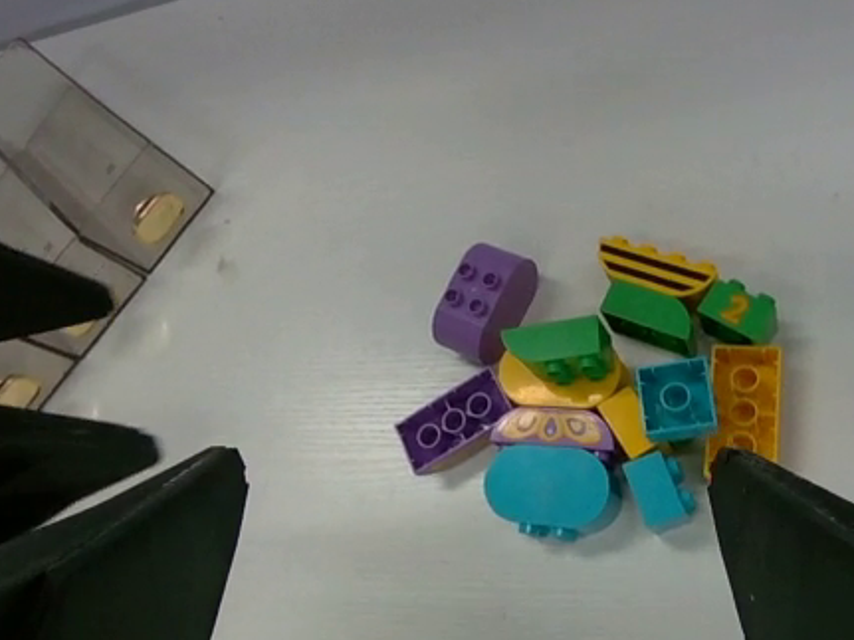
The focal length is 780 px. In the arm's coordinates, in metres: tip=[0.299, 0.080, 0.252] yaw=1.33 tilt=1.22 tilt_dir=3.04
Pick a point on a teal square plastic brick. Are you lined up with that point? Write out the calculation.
Teal square plastic brick: at (674, 389)
Spot straight below the gripper: (672, 564)
Gap right in the image ~ 0.014 m
Gap up in the image ~ 0.071 m
Image right, in the arm's axes = (cos(yaw), sin(yaw)) = (cos(1.33), sin(1.33)) = (0.238, 0.971)
Image up, in the arm's axes = (-sin(yaw), cos(yaw)) = (-0.971, 0.238)
Move = gap right * image right + gap up * image up = 0.014 * (0.238, 0.971) + 0.071 * (-0.971, 0.238) = (-0.066, 0.030) m
Goal = tip + move = (0.299, 0.080) + (-0.066, 0.030) = (0.233, 0.110) m
Length of the move = sqrt((-0.066)**2 + 0.030**2) = 0.072 m
Lined up (within 0.02 m)? 0.072 >= 0.02, so no
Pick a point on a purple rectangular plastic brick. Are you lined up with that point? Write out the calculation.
Purple rectangular plastic brick: at (486, 300)
Spot straight below the gripper: (672, 564)
Gap right in the image ~ -0.079 m
Gap up in the image ~ 0.134 m
Image right, in the arm's axes = (cos(yaw), sin(yaw)) = (cos(1.33), sin(1.33)) = (0.238, 0.971)
Image up, in the arm's axes = (-sin(yaw), cos(yaw)) = (-0.971, 0.238)
Move = gap right * image right + gap up * image up = -0.079 * (0.238, 0.971) + 0.134 * (-0.971, 0.238) = (-0.149, -0.045) m
Goal = tip + move = (0.299, 0.080) + (-0.149, -0.045) = (0.150, 0.035) m
Length of the move = sqrt((-0.149)**2 + (-0.045)**2) = 0.156 m
Lined up (within 0.02 m)? 0.156 >= 0.02, so no
